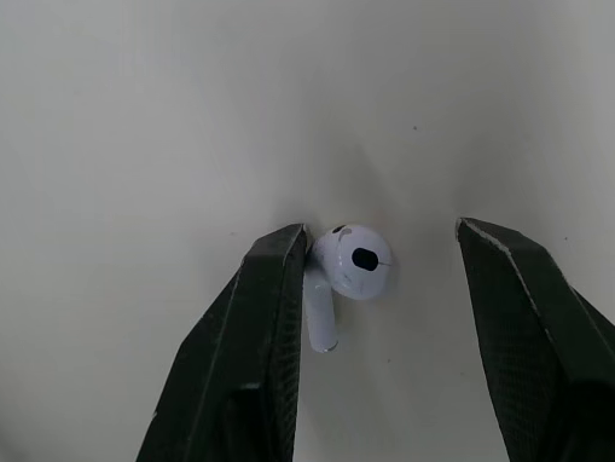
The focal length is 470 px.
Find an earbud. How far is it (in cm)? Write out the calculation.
Location: (350, 260)
Endpoints: (306, 316), (375, 234)
Size in pixels = √((375 - 306)² + (316 - 234)²) = 107 px
Actual size ≈ 2.3 cm
Depth = focal length · actual size / size in pixels = 470 · 2.3 / 107 = 10.1 cm
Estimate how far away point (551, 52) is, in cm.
9.8
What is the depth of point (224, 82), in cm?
9.3
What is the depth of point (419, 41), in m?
0.095
